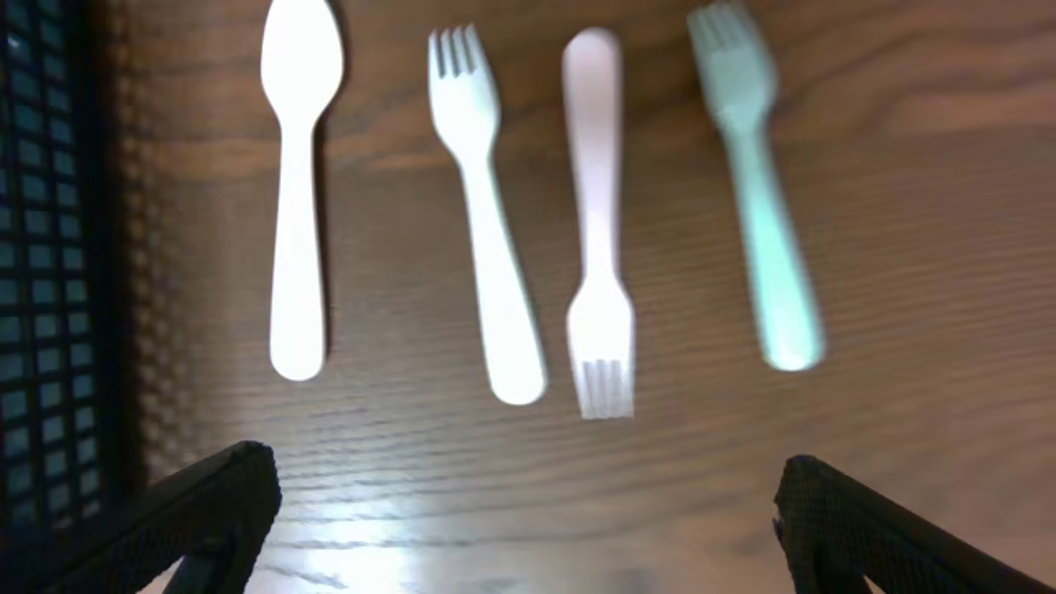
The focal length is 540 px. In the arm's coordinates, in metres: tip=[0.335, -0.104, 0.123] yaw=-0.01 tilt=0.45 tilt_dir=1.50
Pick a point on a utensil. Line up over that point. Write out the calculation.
Utensil: at (599, 312)
Spot straight below the gripper: (515, 381)
Gap right in the image ~ 0.035 m
Gap up in the image ~ 0.030 m
Image right, in the arm's axes = (cos(yaw), sin(yaw)) = (cos(-0.01), sin(-0.01)) = (1.000, -0.010)
Image up, in the arm's axes = (-sin(yaw), cos(yaw)) = (0.010, 1.000)
Move = gap right * image right + gap up * image up = 0.035 * (1.000, -0.010) + 0.030 * (0.010, 1.000) = (0.035, 0.030) m
Goal = tip + move = (0.335, -0.104) + (0.035, 0.030) = (0.370, -0.074) m
Distance to move = sqrt(0.035**2 + 0.030**2) = 0.046 m
Lined up already (within 0.02 m)? 0.046 >= 0.02, so no
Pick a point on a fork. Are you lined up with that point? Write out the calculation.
Fork: at (735, 66)
Spot straight below the gripper: (515, 381)
Gap right in the image ~ 0.090 m
Gap up in the image ~ 0.132 m
Image right, in the arm's axes = (cos(yaw), sin(yaw)) = (cos(-0.01), sin(-0.01)) = (1.000, -0.010)
Image up, in the arm's axes = (-sin(yaw), cos(yaw)) = (0.010, 1.000)
Move = gap right * image right + gap up * image up = 0.090 * (1.000, -0.010) + 0.132 * (0.010, 1.000) = (0.091, 0.131) m
Goal = tip + move = (0.335, -0.104) + (0.091, 0.131) = (0.426, 0.027) m
Distance to move = sqrt(0.091**2 + 0.131**2) = 0.160 m
Lined up (within 0.02 m)? 0.160 >= 0.02, so no
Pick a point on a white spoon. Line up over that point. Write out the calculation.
White spoon: at (302, 60)
Spot straight below the gripper: (515, 381)
Gap right in the image ~ -0.089 m
Gap up in the image ~ 0.133 m
Image right, in the arm's axes = (cos(yaw), sin(yaw)) = (cos(-0.01), sin(-0.01)) = (1.000, -0.010)
Image up, in the arm's axes = (-sin(yaw), cos(yaw)) = (0.010, 1.000)
Move = gap right * image right + gap up * image up = -0.089 * (1.000, -0.010) + 0.133 * (0.010, 1.000) = (-0.088, 0.134) m
Goal = tip + move = (0.335, -0.104) + (-0.088, 0.134) = (0.247, 0.030) m
Distance to move = sqrt((-0.088)**2 + 0.134**2) = 0.160 m
Lined up already (within 0.02 m)? 0.160 >= 0.02, so no
